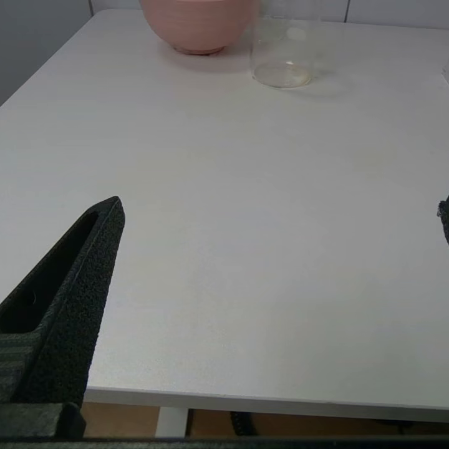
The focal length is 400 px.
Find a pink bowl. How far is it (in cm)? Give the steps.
Location: (199, 25)
Edge pixels: (151, 27), (246, 27)
Apparent size = 246 - 151 = 95 px
True size ≈ 11.3 cm
Distance = focal length * true size / apparent size = 400 * 11.3 / 95 = 47.6 cm
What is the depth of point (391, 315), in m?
0.244
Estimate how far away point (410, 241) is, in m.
0.291
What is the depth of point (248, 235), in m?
0.288
